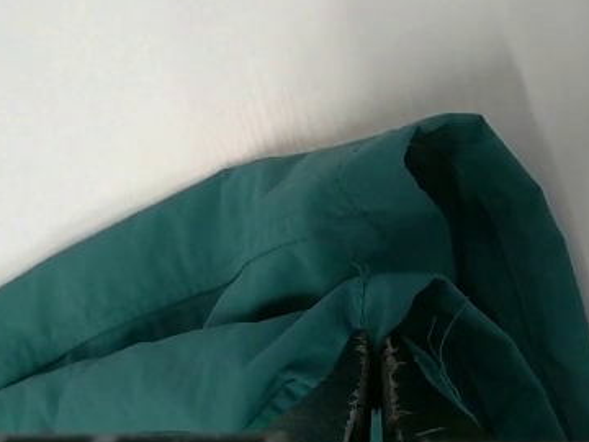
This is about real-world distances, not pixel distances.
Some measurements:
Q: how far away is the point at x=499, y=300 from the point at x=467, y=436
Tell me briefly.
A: Just about 10.8 cm.
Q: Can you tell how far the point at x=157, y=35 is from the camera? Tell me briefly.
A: Looks like 25.8 cm.
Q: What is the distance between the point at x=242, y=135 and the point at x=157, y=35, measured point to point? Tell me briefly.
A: Approximately 5.5 cm.
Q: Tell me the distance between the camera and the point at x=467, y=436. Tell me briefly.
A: Estimated at 7.6 cm.
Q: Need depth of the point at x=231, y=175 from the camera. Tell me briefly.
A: About 23.7 cm from the camera.
